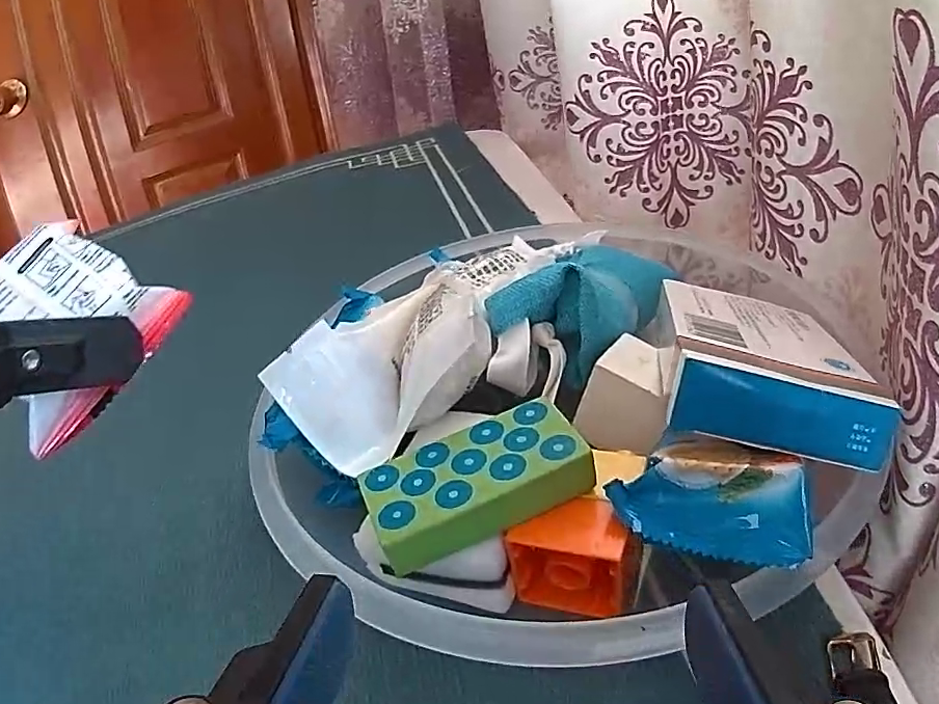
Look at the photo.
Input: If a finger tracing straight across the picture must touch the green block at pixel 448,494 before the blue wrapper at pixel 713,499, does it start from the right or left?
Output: Left.
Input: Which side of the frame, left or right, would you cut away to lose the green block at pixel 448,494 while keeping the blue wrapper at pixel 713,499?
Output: Left.
